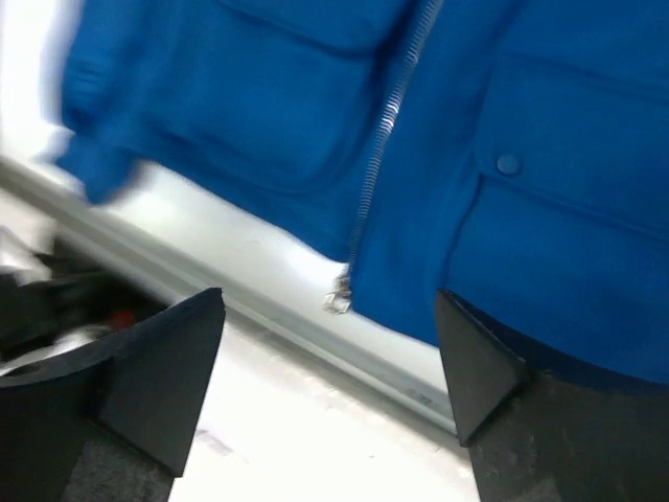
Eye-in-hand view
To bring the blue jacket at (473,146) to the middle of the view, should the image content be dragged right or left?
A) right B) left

B)

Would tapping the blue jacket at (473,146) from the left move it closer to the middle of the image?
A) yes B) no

B)

